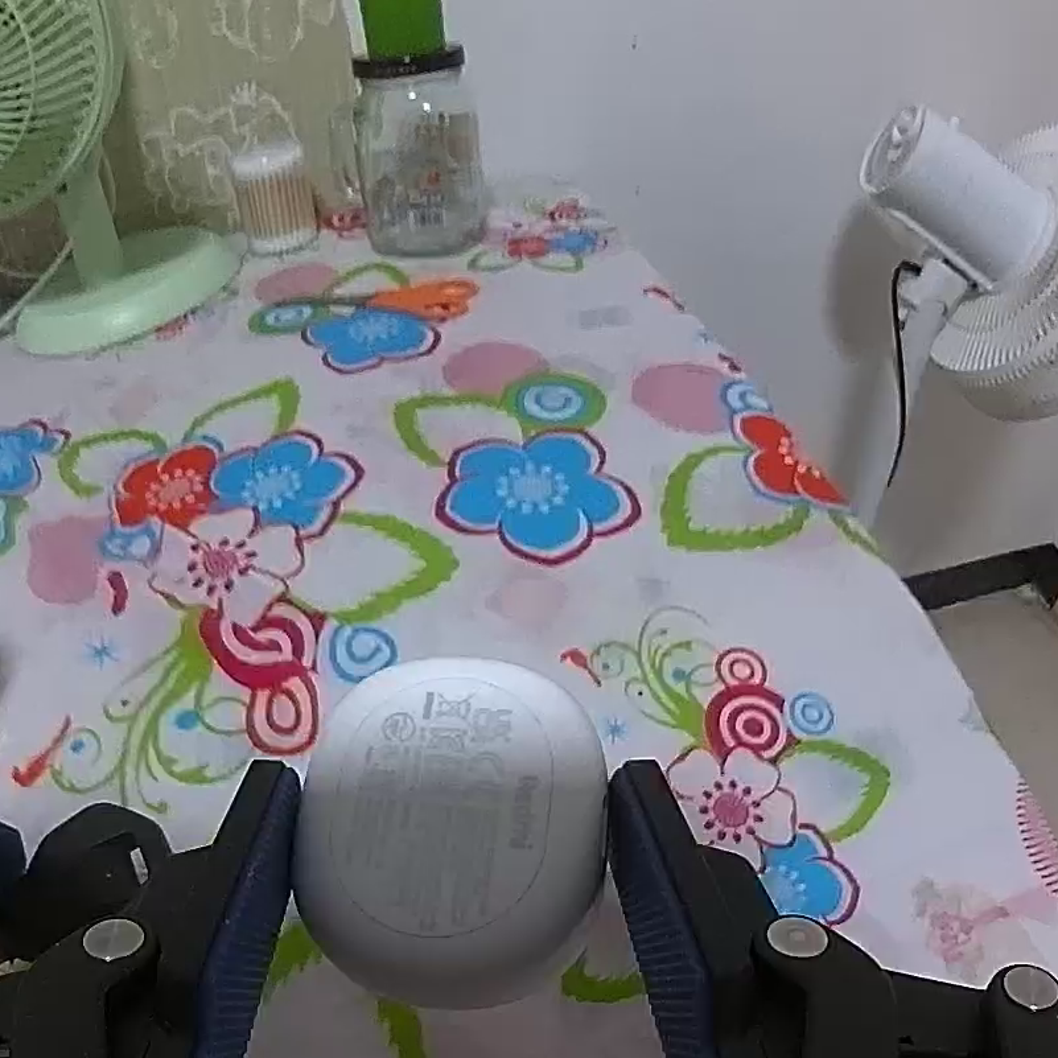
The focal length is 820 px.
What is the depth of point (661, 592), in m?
0.284
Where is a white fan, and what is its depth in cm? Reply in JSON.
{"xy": [1036, 289], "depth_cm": 48.6}
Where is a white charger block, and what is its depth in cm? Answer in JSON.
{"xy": [448, 868], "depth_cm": 10.3}
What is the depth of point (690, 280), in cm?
71.0
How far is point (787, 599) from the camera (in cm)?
27.5
